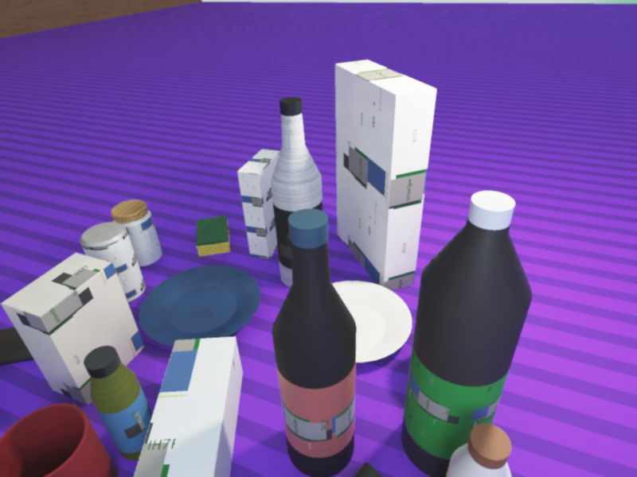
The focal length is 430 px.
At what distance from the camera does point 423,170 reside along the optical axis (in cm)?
59.7

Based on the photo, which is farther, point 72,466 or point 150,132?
point 150,132

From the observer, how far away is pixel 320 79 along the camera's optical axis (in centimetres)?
185.4

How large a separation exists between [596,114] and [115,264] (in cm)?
146.2

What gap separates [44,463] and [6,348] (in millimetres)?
241

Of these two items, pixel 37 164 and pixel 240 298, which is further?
pixel 37 164

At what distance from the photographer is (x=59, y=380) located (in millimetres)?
536

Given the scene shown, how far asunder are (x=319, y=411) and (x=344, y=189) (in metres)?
0.441

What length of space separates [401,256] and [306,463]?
1.098ft

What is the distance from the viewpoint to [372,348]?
595 mm

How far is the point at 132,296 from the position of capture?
0.697 meters

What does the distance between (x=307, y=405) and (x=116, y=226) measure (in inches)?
17.55

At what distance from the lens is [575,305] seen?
2.169 feet

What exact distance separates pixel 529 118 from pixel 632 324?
0.915 m

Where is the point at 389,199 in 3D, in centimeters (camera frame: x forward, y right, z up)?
(60.3, 10.0, 5.4)

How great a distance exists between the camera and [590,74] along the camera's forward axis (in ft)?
5.827

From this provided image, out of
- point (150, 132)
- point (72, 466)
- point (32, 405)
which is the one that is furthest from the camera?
point (150, 132)

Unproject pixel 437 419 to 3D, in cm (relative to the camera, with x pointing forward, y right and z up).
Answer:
(40.3, 11.1, -17.0)

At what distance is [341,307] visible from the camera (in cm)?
36.6

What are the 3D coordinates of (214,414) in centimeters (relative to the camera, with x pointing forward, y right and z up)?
(44.8, -10.8, -18.3)

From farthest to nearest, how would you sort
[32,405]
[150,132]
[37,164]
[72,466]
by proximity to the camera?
[150,132], [37,164], [32,405], [72,466]

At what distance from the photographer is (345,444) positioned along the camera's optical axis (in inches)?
17.43

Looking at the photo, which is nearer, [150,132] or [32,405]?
[32,405]
